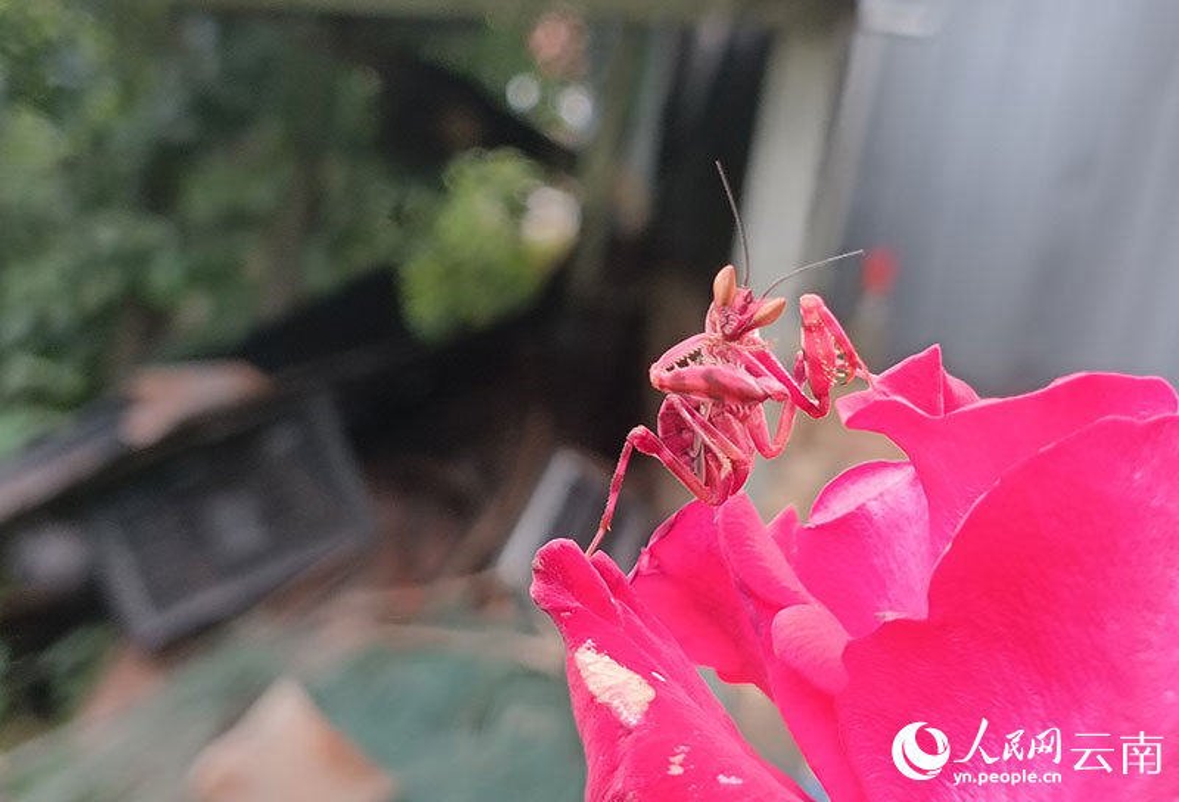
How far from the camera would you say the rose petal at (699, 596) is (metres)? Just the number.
0.100
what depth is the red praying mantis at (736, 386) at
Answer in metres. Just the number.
0.117
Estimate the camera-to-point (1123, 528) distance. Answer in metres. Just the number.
0.078
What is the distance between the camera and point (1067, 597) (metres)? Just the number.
0.080
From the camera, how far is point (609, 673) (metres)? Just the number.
0.082
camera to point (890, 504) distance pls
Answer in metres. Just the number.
0.098
